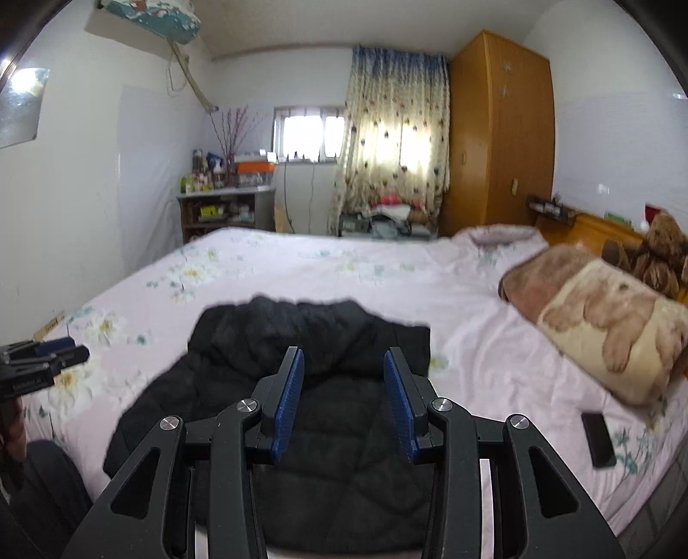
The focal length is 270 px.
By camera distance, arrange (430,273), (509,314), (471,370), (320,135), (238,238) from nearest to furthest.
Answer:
1. (471,370)
2. (509,314)
3. (430,273)
4. (238,238)
5. (320,135)

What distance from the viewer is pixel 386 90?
1702mm

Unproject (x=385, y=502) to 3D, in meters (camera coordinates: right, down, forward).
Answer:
(0.049, 0.240, 0.224)

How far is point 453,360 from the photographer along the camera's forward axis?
1.735ft

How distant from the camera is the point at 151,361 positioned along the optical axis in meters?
0.439

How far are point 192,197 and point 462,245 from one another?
1994 millimetres

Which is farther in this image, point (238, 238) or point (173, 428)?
point (238, 238)

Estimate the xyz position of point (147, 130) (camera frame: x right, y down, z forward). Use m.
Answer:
(-1.314, -1.076, 1.188)

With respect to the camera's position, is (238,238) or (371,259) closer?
(371,259)

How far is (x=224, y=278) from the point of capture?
84.1cm

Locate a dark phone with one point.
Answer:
(597, 439)

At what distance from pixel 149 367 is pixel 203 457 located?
51.4 centimetres

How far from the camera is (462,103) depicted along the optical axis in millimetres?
1436

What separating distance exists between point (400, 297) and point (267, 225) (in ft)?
5.059

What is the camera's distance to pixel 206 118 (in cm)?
182.4

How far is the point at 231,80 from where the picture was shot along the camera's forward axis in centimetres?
170.4

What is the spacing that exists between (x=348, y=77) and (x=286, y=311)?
218.6 cm

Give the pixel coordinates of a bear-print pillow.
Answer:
(610, 331)

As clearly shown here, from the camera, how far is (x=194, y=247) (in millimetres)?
1033
